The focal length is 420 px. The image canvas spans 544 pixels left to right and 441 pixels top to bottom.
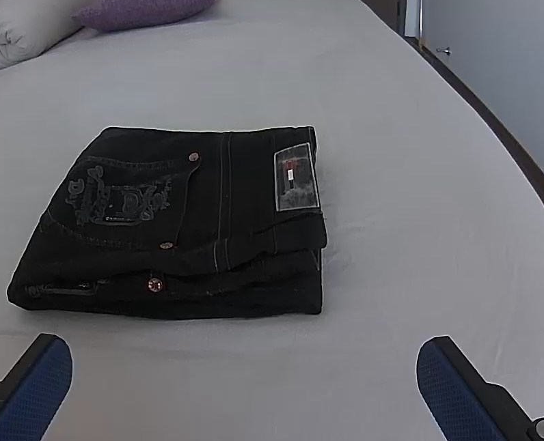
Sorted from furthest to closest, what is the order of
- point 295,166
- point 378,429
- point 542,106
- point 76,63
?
point 542,106
point 76,63
point 295,166
point 378,429

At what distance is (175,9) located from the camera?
1.032m

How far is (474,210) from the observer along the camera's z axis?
32.9cm

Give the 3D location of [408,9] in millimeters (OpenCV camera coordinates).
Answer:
(1133, -1715, 3003)

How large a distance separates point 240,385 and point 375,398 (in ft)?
0.238

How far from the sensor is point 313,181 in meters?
0.294

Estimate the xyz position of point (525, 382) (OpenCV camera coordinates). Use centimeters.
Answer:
(14.7, 9.2, 19.7)

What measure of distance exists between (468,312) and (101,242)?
0.251m

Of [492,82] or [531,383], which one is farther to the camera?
[492,82]

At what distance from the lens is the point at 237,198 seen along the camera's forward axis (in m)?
0.302

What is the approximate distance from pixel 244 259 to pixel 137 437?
0.391ft

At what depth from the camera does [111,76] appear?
696mm

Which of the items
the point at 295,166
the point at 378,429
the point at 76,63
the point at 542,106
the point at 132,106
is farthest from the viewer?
the point at 542,106

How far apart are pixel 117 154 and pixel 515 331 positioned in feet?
1.131

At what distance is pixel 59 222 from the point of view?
0.288 m

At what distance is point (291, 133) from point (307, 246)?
12.8cm

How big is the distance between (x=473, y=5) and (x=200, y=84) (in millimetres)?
2253

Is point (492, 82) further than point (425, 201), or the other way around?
point (492, 82)

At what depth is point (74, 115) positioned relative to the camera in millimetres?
563

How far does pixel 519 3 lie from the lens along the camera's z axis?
5.226 feet

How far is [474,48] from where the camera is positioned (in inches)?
85.43

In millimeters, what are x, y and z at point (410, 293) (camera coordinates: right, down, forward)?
(90, 47, 260)

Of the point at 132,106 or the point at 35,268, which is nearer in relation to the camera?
the point at 35,268
